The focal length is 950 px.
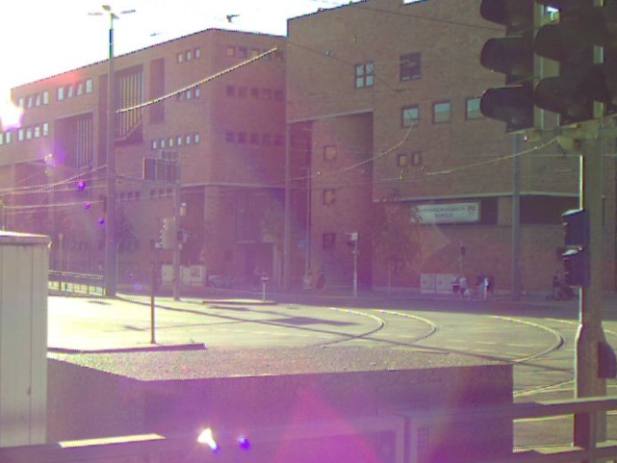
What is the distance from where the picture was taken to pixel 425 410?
1054cm

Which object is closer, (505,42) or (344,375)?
(505,42)

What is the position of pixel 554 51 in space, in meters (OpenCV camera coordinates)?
(1.27, -0.91, 5.39)

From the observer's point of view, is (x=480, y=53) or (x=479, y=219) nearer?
(x=480, y=53)

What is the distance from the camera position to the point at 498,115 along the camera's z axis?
5.73 m

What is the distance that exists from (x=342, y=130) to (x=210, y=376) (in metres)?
64.0

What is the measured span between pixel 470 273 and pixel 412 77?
16.7 metres

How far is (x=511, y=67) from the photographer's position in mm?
5688

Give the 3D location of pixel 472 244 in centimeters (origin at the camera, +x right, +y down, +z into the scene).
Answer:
(1075, 93, 6788)

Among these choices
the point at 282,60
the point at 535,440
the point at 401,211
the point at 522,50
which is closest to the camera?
the point at 522,50

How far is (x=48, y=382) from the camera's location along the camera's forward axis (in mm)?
11496

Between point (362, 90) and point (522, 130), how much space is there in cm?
6892

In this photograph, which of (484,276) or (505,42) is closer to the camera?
(505,42)

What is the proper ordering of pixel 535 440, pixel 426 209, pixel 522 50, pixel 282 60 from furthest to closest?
pixel 282 60 > pixel 426 209 > pixel 535 440 > pixel 522 50

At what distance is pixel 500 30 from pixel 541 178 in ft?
205

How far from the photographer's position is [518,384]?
13031mm

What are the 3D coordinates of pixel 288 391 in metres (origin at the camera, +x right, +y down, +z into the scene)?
(-0.26, 1.86, 11.61)

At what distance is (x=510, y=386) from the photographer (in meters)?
12.7

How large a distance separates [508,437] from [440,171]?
201 ft

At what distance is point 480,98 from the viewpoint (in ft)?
18.2

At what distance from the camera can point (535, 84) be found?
537 cm

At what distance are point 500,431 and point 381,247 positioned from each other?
54.9m

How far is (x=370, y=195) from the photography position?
2997 inches
